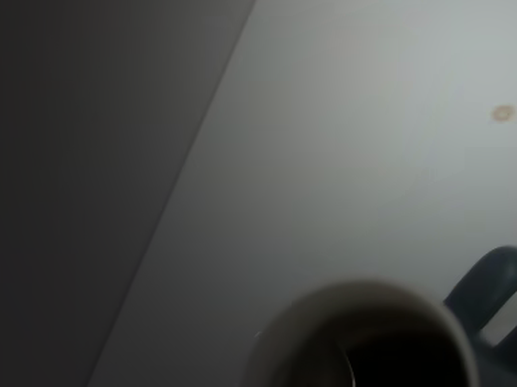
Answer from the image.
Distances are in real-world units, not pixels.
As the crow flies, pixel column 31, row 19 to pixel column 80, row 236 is 10.9 centimeters.
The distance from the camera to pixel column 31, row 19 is 35.3 centimeters.
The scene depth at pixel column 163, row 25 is 43.3 centimeters.
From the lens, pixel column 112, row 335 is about 42.5 centimeters away.
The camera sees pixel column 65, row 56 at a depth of 37.4 centimeters.
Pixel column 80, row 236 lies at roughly 39.8 centimeters from the camera.
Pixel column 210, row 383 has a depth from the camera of 38.7 centimeters.
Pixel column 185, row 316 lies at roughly 41.1 centimeters from the camera.
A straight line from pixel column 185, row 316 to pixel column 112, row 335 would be 4.3 centimeters long.
